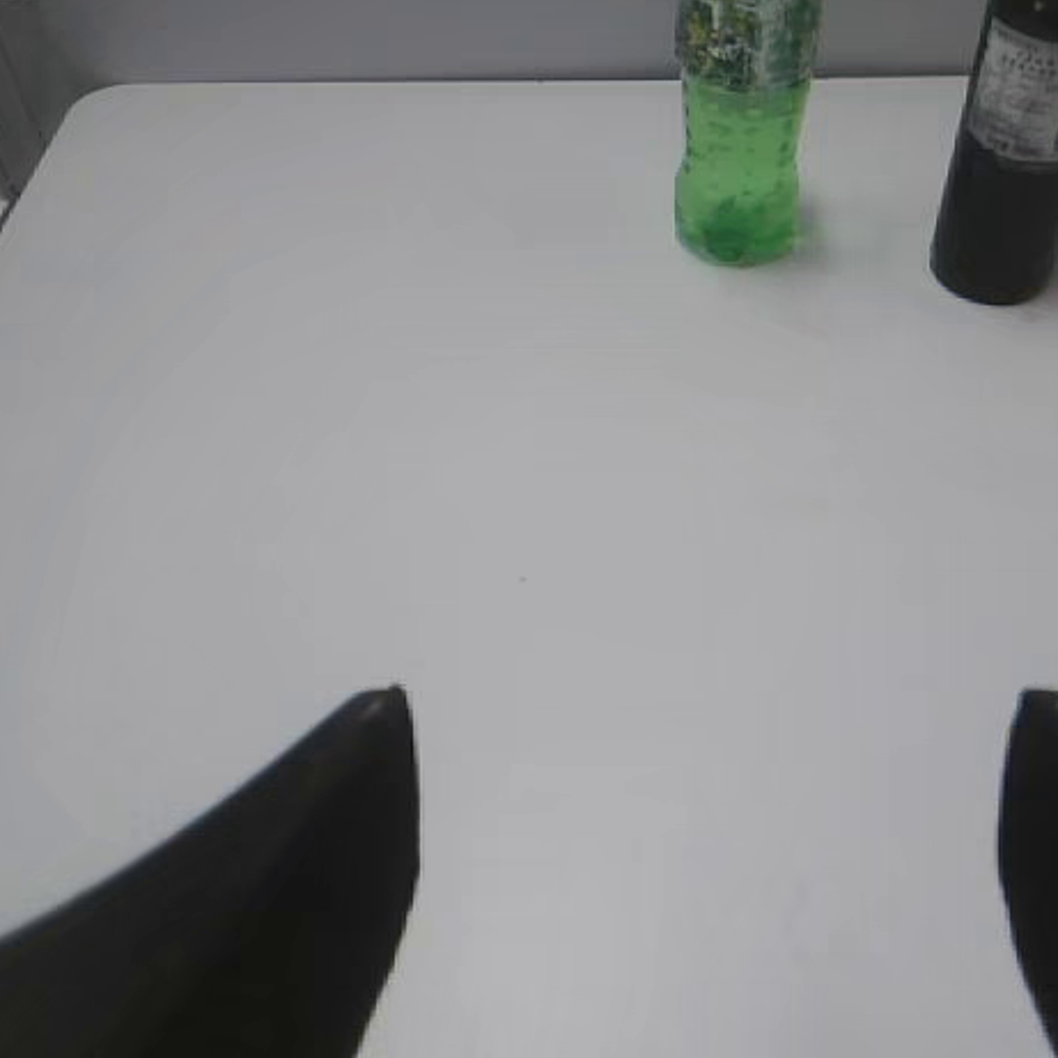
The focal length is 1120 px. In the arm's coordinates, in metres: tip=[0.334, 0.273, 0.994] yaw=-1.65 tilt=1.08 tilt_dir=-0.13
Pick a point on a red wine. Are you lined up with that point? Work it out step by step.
Red wine: at (1038, 129)
Where the gripper would land if lowered straight down: below the image
Error right in the image ≈ 0.145 m
Error up in the image ≈ 0.342 m
Image right, in the arm's axes = (cos(yaw), sin(yaw)) = (cos(-1.65), sin(-1.65)) = (-0.079, -0.997)
Image up, in the arm's axes = (-sin(yaw), cos(yaw)) = (0.997, -0.079)
Move = error right × image right + error up × image up = 0.145 × (-0.079, -0.997) + 0.342 × (0.997, -0.079) = (0.330, -0.172) m
Target = tip + move = (0.334, 0.273) + (0.330, -0.172) = (0.664, 0.101) m
Length of the move = √(0.330² + (-0.172)²) = 0.372 m
Lined up (within 0.02 m)? 0.372 ≥ 0.02, so no
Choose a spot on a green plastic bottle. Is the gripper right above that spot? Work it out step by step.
Green plastic bottle: at (747, 120)
Where the gripper would land if lowered straight down: below the image
Error right in the image ≈ 0.033 m
Error up in the image ≈ 0.375 m
Image right, in the arm's axes = (cos(yaw), sin(yaw)) = (cos(-1.65), sin(-1.65)) = (-0.079, -0.997)
Image up, in the arm's axes = (-sin(yaw), cos(yaw)) = (0.997, -0.079)
Move = error right × image right + error up × image up = 0.033 × (-0.079, -0.997) + 0.375 × (0.997, -0.079) = (0.371, -0.063) m
Target = tip + move = (0.334, 0.273) + (0.371, -0.063) = (0.705, 0.210) m
Length of the move = √(0.371² + (-0.063)²) = 0.376 m
Lined up (within 0.02 m)? 0.376 ≥ 0.02, so no
